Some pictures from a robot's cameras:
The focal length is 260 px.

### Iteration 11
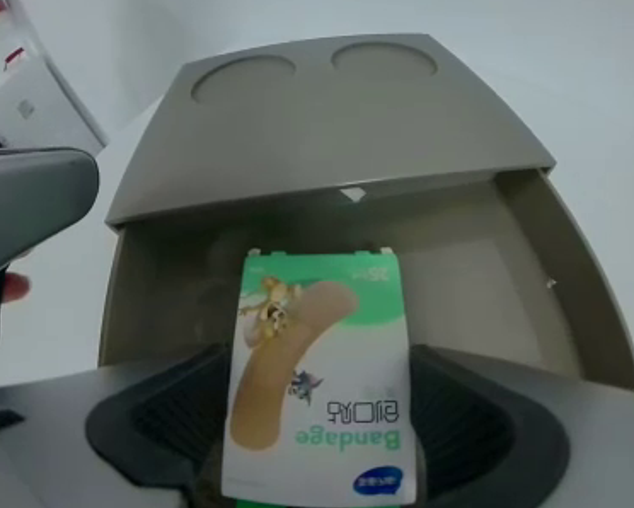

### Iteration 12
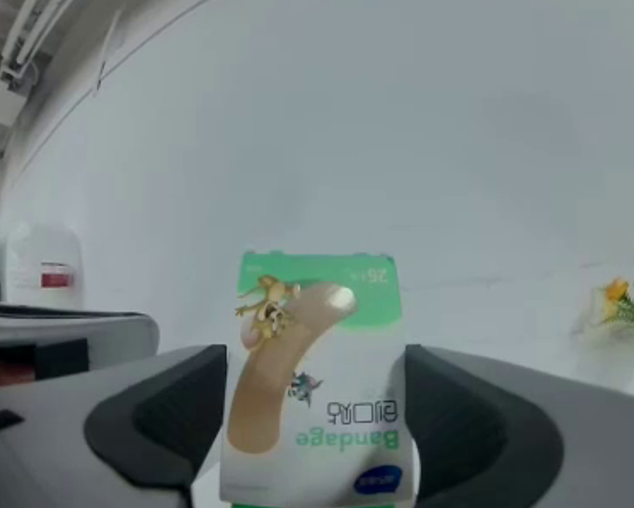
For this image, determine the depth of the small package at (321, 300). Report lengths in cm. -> approx. 9.7 cm
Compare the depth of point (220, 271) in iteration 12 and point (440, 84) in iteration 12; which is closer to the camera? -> point (440, 84) in iteration 12
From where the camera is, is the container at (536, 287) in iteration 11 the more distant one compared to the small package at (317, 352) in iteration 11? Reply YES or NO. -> YES
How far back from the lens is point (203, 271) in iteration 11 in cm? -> approx. 12.4 cm
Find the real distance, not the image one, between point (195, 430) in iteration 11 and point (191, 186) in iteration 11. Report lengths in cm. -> approx. 9.3 cm
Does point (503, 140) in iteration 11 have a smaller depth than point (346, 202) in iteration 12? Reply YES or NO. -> YES
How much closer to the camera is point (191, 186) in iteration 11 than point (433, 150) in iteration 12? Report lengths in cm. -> 29.0 cm
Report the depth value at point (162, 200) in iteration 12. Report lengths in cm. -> approx. 62.6 cm
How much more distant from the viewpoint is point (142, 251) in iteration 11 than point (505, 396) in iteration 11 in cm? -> approx. 6.6 cm
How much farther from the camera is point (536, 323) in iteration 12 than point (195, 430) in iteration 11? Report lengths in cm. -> 26.3 cm
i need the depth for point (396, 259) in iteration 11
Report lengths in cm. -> approx. 10.1 cm
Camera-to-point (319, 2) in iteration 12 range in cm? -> approx. 47.9 cm
